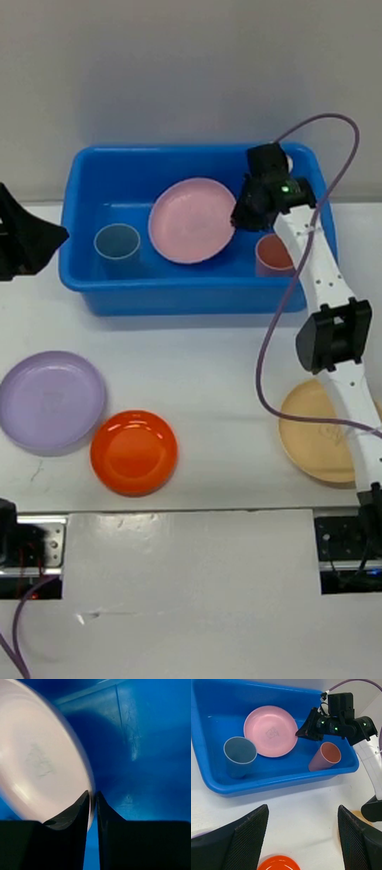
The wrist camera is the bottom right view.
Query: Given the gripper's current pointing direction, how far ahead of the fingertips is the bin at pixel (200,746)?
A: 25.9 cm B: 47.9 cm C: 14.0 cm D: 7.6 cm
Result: A
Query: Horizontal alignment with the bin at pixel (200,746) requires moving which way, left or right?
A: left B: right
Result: A
